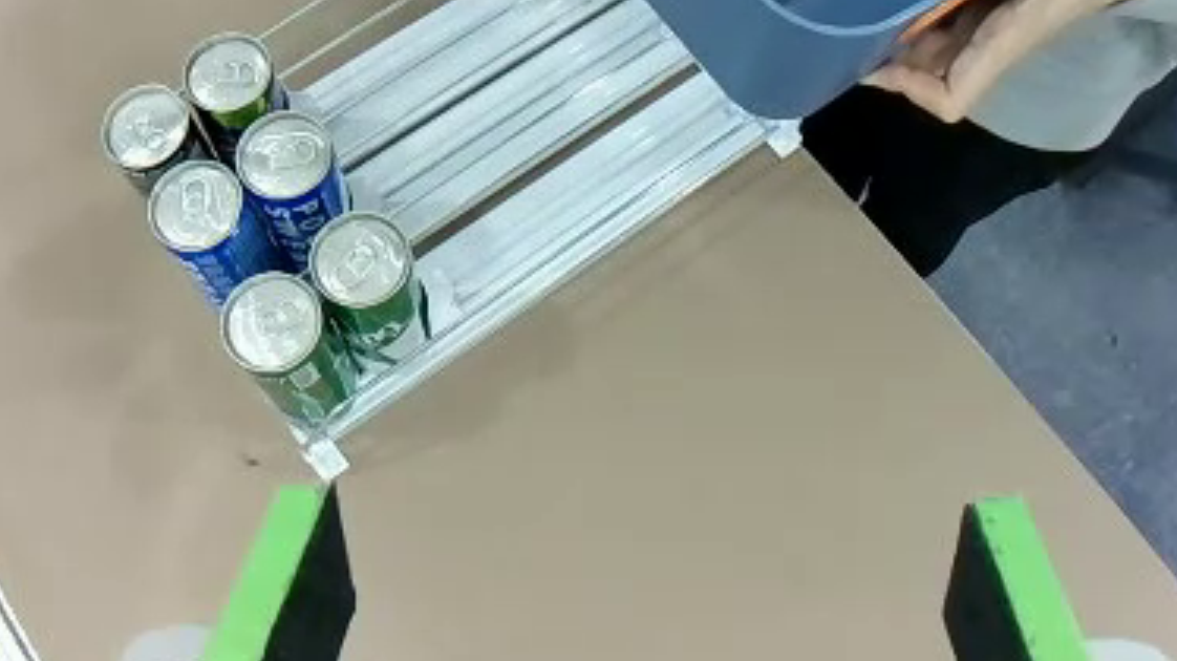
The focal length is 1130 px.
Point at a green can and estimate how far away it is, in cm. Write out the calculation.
Location: (363, 262)
Edges: (325, 304), (414, 274)
Span in pixels = √((414 - 325)² + (304 - 274)²) = 94 px
Actual span ≈ 4.8 cm
Depth = focal length × actual span / span in pixels = 1130 × 4.8 / 94 = 57.7 cm
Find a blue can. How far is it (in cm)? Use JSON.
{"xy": [202, 221], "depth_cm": 55.6}
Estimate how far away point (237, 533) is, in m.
0.63
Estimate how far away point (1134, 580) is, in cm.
65.6
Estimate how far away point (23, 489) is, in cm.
62.6
